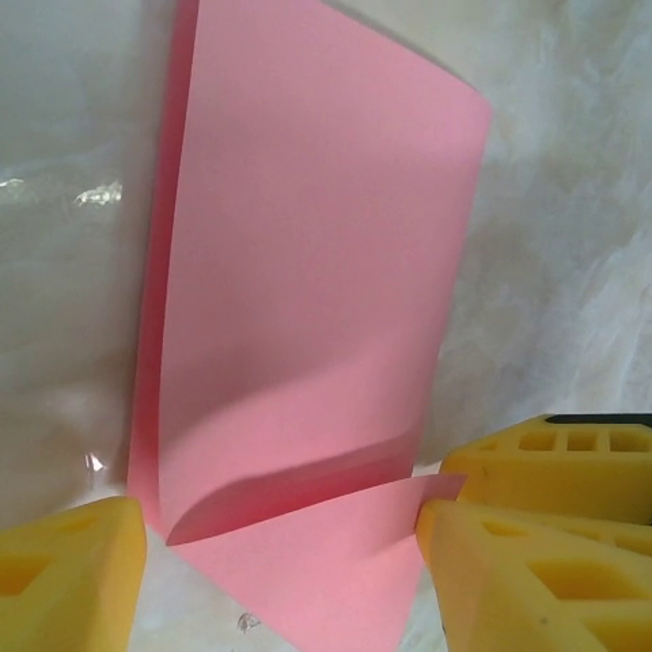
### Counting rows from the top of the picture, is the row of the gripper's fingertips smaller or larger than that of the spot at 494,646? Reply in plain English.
The row number is smaller for the gripper's fingertips.

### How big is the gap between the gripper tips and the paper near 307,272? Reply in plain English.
The separation between the fingertips and the paper near 307,272 measures 53 millimeters.

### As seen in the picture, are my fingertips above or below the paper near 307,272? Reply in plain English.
The fingertips appear below the paper near 307,272 in the picture.

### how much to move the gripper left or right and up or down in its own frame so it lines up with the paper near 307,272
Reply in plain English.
The alignment correction needed for the paper near 307,272 in gripper coordinates is 4 millimeters to the right and 32 millimeters up.

